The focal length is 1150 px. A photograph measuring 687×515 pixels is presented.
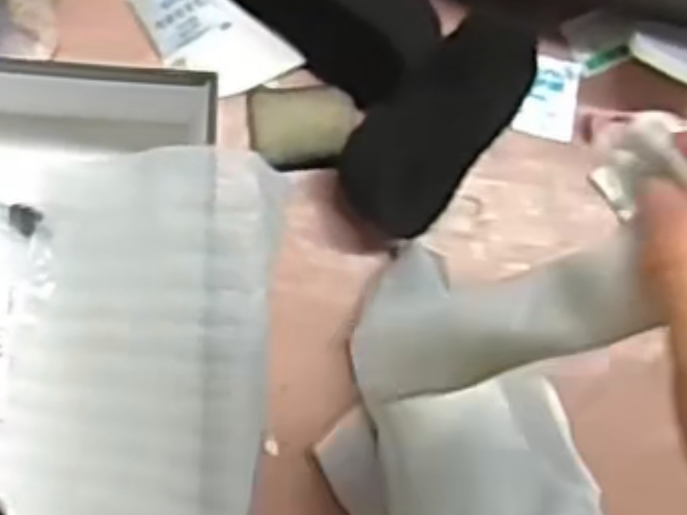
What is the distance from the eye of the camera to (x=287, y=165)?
62.1 centimetres

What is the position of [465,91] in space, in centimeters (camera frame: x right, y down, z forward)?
(6.3, -8.7, 62.5)

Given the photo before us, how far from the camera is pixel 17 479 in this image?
566 millimetres

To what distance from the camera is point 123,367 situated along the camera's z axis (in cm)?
55.1

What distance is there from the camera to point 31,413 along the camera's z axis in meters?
0.566

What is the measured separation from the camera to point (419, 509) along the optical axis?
55.1 cm

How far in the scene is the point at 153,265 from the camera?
1.785 feet

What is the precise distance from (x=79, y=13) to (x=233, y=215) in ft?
0.553

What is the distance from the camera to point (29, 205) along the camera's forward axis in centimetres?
58.1

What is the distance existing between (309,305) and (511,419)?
0.120 metres

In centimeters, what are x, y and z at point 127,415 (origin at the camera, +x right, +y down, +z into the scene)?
(-10.5, 7.7, 55.0)

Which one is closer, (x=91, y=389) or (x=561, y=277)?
(x=561, y=277)

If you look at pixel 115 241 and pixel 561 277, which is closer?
pixel 561 277

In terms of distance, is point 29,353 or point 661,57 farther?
point 661,57

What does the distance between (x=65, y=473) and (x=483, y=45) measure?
310 millimetres

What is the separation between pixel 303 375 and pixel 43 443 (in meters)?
0.143

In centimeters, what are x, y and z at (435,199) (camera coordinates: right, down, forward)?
(4.9, -3.1, 63.5)

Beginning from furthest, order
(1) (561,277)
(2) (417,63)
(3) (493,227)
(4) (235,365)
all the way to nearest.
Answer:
1. (3) (493,227)
2. (2) (417,63)
3. (4) (235,365)
4. (1) (561,277)

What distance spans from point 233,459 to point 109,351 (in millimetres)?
89

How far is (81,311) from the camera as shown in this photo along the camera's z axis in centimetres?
56.0

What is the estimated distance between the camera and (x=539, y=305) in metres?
0.411

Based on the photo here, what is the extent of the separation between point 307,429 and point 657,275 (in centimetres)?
29.3

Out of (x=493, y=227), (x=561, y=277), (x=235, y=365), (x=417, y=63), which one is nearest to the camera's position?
(x=561, y=277)
